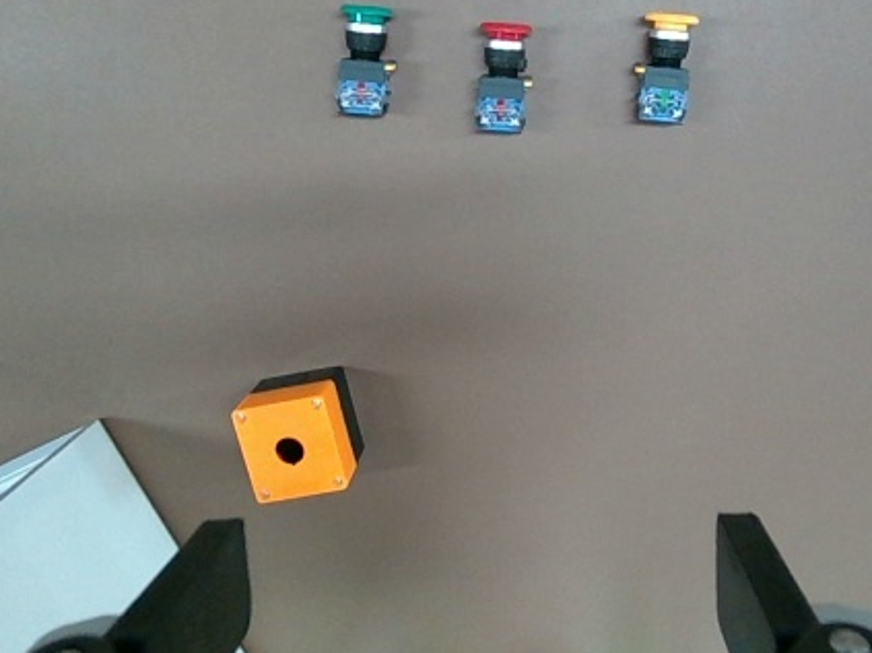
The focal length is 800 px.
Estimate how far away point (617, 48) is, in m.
0.589
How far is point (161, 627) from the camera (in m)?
0.115
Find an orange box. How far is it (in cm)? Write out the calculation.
Pixel: (297, 431)
Endpoints: (241, 444), (356, 425)
Size in the image = sqrt((356 - 241)^2 + (444 - 425)^2) = 117 px
True size ≈ 8.7 cm
Depth = focal length * true size / size in the image = 800 * 8.7 / 117 = 59.5 cm
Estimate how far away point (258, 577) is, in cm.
69.1
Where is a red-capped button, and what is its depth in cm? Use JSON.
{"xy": [504, 31], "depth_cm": 56.1}
